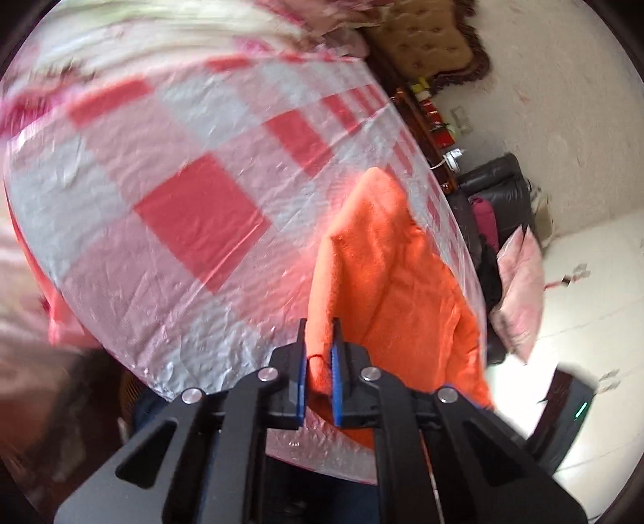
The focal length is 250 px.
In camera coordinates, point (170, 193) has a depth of 111 millimeters.
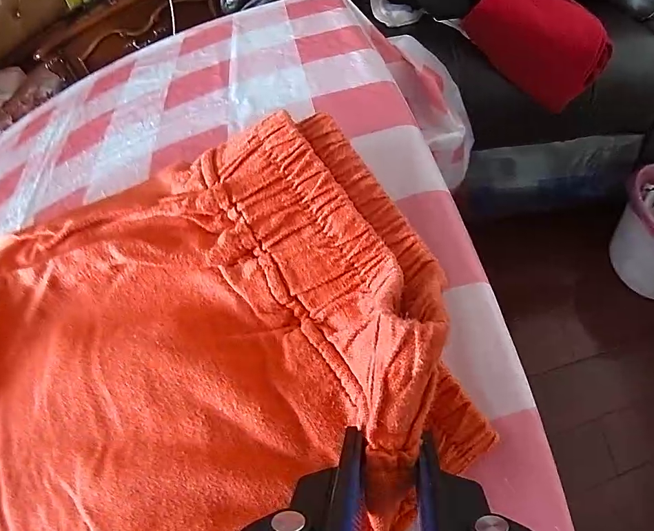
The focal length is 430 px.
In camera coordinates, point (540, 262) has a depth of 827 millimeters.
